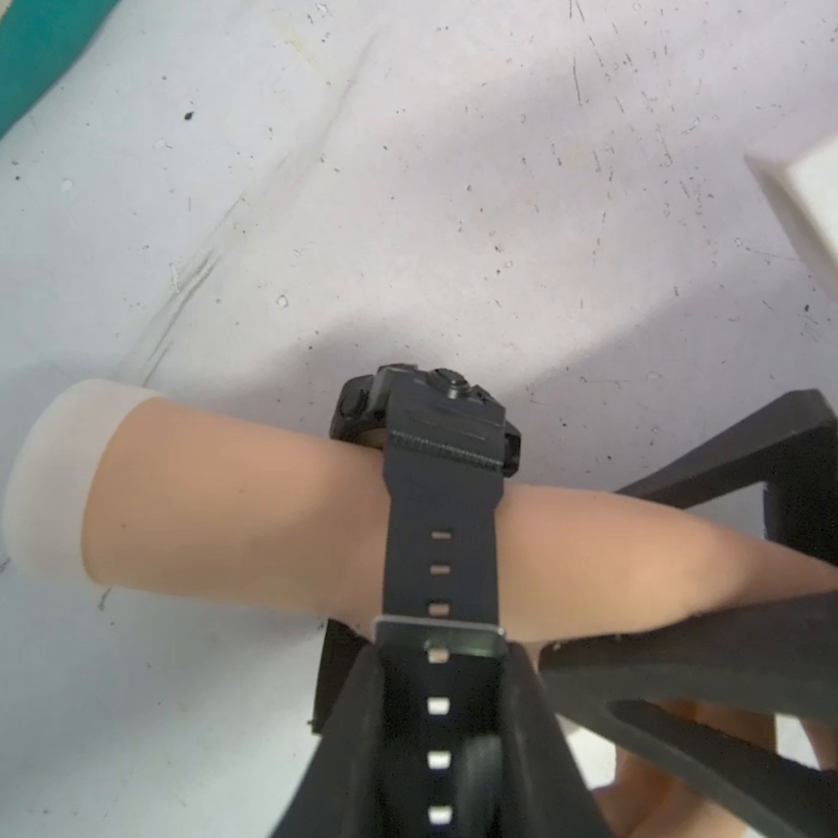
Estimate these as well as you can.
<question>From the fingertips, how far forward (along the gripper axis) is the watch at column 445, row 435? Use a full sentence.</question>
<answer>In the gripper's forward direction, the gap from the tips to the watch at column 445, row 435 measures 3.7 centimetres.</answer>
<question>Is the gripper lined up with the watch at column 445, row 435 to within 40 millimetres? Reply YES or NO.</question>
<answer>YES</answer>
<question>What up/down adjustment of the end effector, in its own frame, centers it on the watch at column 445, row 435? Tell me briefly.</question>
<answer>It's 2.6 centimetres up in the gripper's frame.</answer>
